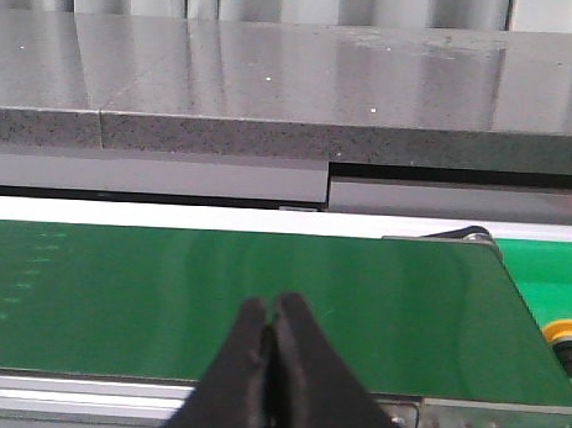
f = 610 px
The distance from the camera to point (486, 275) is 38.7 cm.
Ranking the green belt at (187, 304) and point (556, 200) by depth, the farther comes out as point (556, 200).
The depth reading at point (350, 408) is 7.7 cm.
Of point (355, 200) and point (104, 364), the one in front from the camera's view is point (104, 364).
